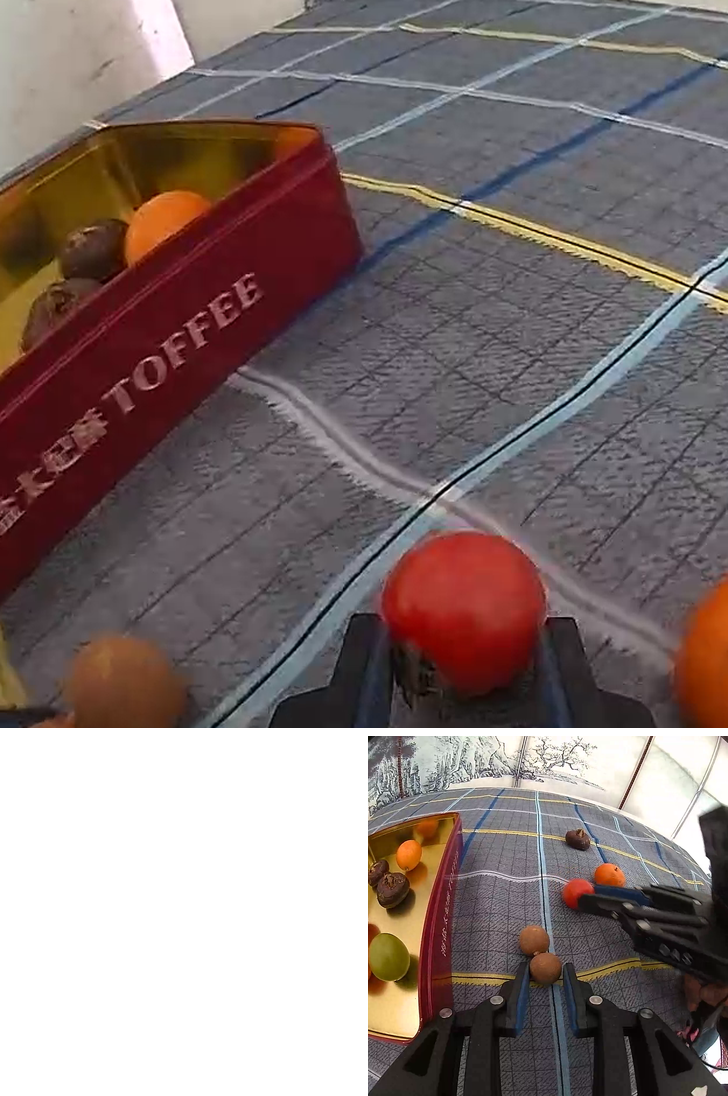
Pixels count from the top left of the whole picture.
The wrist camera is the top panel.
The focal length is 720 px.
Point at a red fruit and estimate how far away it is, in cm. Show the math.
Pixel: (464, 610)
Endpoints: (422, 657), (521, 551)
Size in the image = √((521 − 422)² + (657 − 551)²) = 145 px
Real size ≈ 2.7 cm
Distance = focal length × real size / size in the image = 720 × 2.7 / 145 = 13.4 cm
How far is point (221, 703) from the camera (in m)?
0.143
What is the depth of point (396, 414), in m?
0.195
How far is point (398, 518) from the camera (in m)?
0.170
